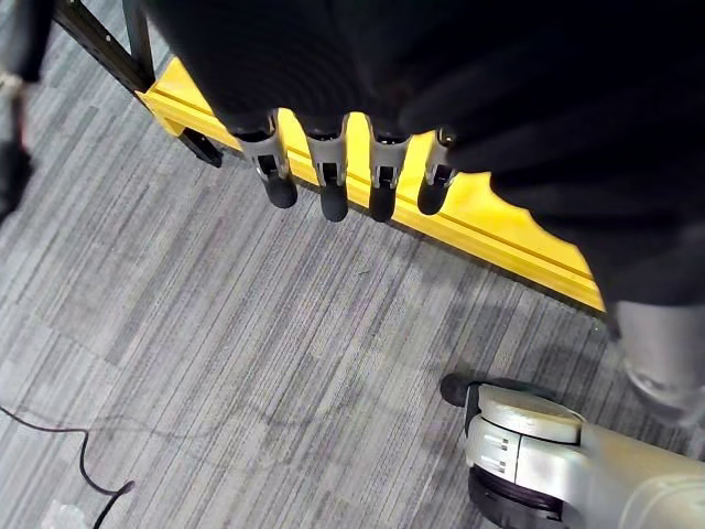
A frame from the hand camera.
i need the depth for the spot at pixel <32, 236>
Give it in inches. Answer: 29.8 in.
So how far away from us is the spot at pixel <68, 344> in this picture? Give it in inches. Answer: 27.7 in.
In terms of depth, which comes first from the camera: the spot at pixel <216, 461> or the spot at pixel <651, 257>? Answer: The spot at pixel <651, 257>.
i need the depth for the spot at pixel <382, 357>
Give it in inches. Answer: 24.6 in.
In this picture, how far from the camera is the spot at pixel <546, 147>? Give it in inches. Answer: 2.5 in.
